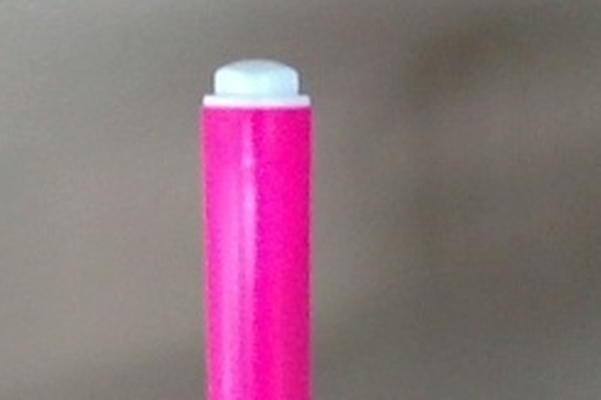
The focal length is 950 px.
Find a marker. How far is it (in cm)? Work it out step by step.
Position in the image: (253, 114)
Edge pixels: (207, 385), (307, 385)
Span in the image = 307 - 207 = 100 px
Physical span: about 1.4 cm
Distance from the camera = focal length * physical span / span in the image = 950 * 1.4 / 100 = 13.3 cm
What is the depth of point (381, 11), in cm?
21.1
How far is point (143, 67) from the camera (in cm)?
22.0
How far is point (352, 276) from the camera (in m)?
0.238
